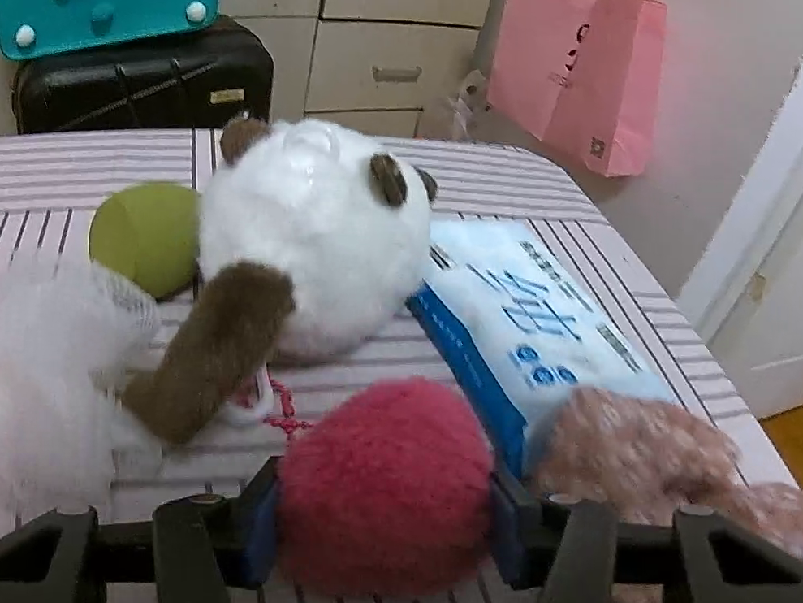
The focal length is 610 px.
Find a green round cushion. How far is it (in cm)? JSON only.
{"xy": [141, 235], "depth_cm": 18.0}
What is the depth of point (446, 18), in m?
1.018
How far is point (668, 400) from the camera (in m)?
0.202
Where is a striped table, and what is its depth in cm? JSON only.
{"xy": [47, 185], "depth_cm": 23.8}
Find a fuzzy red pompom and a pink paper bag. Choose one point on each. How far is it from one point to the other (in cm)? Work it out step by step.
Fuzzy red pompom: at (386, 479), depth ≈ 12.6 cm
Pink paper bag: at (576, 63), depth ≈ 77.7 cm
Offset in the image plane ≈ 50.3 cm
Depth offset = 77.7 - 12.6 = 65.1 cm
Straight-line distance = √(offset in the image plane² + depth offset²) = √(50.3² + 65.1²) = 82.3 cm
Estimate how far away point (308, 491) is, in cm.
12.5
